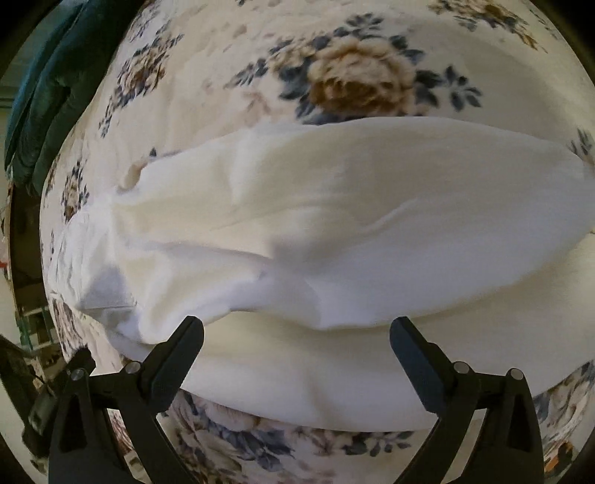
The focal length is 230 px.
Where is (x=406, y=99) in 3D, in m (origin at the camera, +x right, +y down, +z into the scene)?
(0.095, -0.131, 0.148)

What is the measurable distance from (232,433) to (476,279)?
0.33 metres

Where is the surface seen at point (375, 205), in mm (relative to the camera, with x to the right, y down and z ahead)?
(60, -35, 164)

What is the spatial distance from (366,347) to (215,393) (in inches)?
7.41

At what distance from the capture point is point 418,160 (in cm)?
15.1

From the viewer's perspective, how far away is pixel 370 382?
0.18m

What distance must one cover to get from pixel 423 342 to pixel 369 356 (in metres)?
0.12

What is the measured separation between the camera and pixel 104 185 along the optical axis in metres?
0.28

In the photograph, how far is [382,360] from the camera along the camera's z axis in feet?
0.58

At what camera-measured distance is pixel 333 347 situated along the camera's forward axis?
7.56 inches

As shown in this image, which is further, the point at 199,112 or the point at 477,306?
the point at 199,112

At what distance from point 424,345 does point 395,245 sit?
0.10m

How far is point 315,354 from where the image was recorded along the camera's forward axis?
196 mm

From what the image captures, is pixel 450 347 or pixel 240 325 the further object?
pixel 240 325

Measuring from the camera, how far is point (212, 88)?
19.7 centimetres

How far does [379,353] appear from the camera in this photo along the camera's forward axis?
0.18m

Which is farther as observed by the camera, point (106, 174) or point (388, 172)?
point (106, 174)

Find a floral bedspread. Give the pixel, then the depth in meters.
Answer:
(356, 75), 0.157 meters
